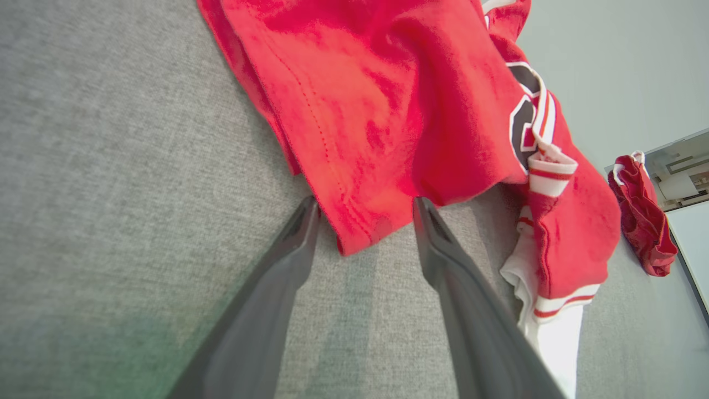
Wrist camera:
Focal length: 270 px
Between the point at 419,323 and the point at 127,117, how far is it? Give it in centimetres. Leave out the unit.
13.5

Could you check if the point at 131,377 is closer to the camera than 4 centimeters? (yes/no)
No

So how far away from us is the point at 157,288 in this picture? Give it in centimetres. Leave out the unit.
7.5

